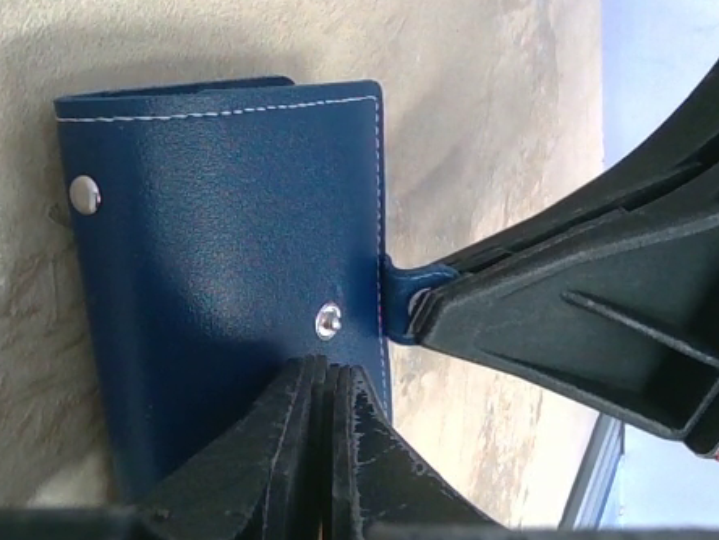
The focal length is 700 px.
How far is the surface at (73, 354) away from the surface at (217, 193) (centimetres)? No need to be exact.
4
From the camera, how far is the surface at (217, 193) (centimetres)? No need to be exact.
13
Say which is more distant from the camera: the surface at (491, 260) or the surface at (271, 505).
surface at (491, 260)
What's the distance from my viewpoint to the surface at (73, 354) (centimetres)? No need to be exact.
13
